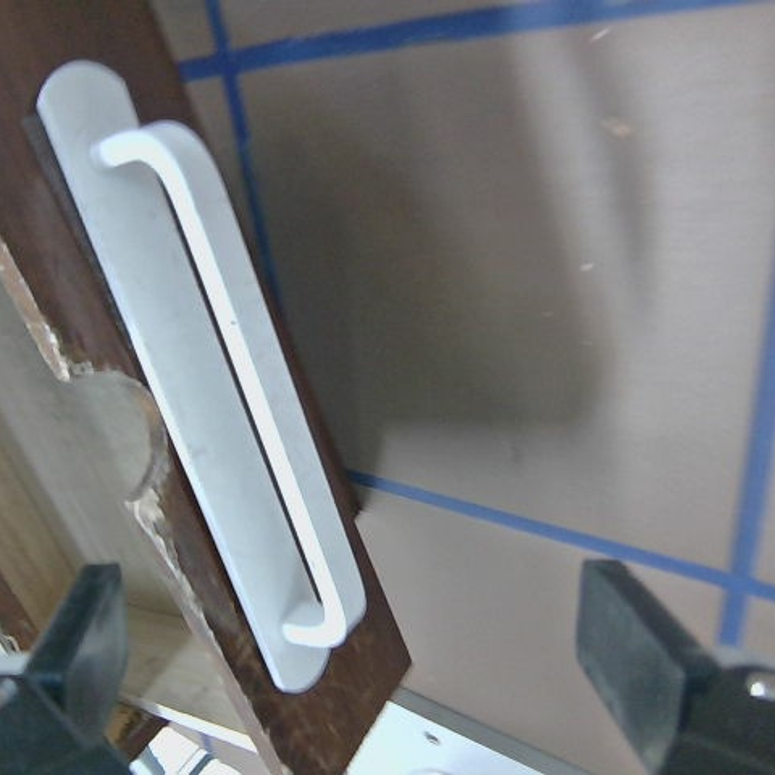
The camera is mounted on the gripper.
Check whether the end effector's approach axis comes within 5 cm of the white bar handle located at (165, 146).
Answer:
nope
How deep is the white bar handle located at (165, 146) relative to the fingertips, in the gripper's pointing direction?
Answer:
About 4.3 cm along the axis.
